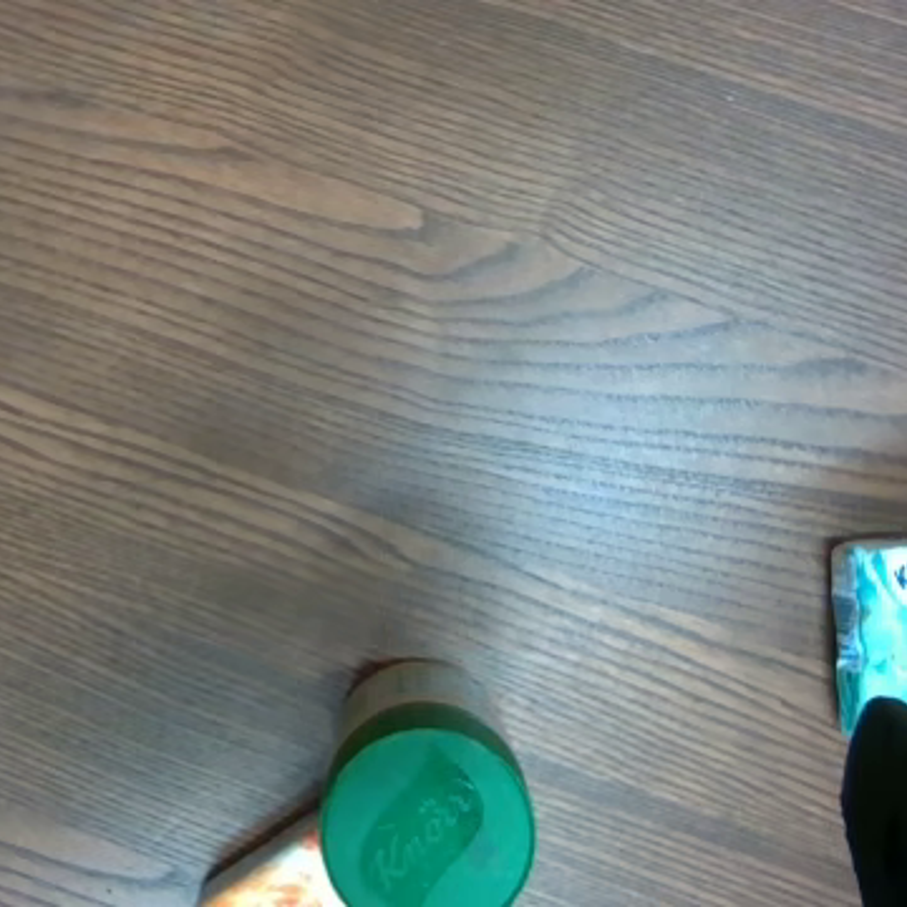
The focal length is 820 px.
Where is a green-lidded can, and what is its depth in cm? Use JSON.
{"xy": [424, 804], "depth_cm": 24.3}
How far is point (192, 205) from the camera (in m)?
0.33
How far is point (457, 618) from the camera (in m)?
0.33
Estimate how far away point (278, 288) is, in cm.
33.0
